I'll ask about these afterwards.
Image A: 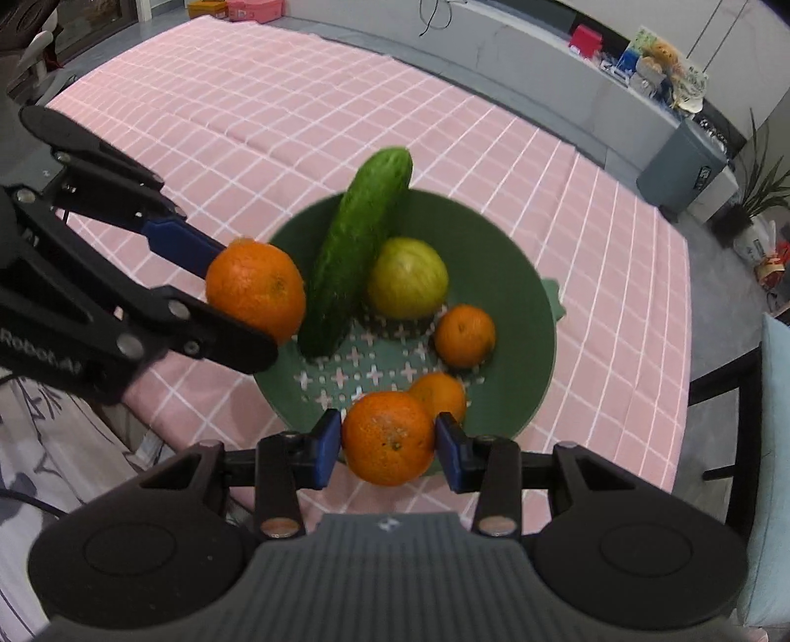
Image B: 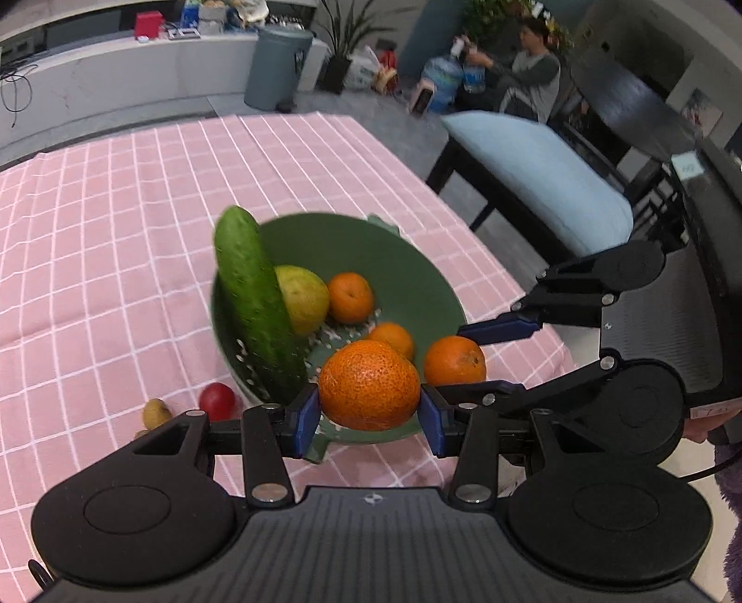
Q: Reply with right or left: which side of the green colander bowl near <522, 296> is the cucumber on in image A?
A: left
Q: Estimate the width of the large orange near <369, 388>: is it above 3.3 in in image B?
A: No
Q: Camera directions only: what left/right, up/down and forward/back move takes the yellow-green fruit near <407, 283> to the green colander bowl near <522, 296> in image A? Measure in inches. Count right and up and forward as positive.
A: [3.3, -0.3, 0.1]
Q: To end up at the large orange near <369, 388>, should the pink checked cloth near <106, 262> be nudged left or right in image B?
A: right
